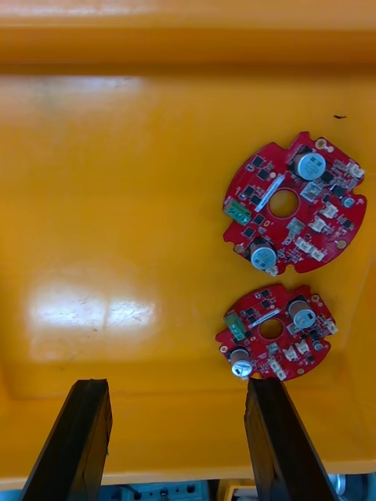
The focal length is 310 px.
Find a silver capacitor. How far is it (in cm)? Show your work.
Position in the image: (301, 314)
Edge pixels: (293, 321), (309, 307)
Apparent size = sqrt((309 - 293)^2 + (321 - 307)^2) = 21 px
Real size ≈ 1.5 cm
Distance from the camera = focal length * real size / apparent size = 310 * 1.5 / 21 = 22.1 cm
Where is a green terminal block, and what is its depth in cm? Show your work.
Position in the image: (234, 209)
Edge pixels: (226, 204), (249, 220)
Apparent size = sqrt((249 - 226)^2 + (220 - 204)^2) = 28 px
Real size ≈ 1.8 cm
Distance from the camera = focal length * real size / apparent size = 310 * 1.8 / 28 = 19.9 cm
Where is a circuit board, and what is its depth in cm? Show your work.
Position in the image: (325, 216)
Edge pixels: (241, 166), (347, 245)
Apparent size = sqrt((347 - 241)^2 + (245 - 166)^2) = 132 px
Real size ≈ 9.1 cm
Distance from the camera = focal length * real size / apparent size = 310 * 9.1 / 132 = 21.4 cm
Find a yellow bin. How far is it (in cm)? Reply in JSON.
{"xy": [117, 157], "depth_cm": 19.3}
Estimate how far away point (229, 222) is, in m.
0.21
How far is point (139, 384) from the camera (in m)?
0.28
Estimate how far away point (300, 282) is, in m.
0.24
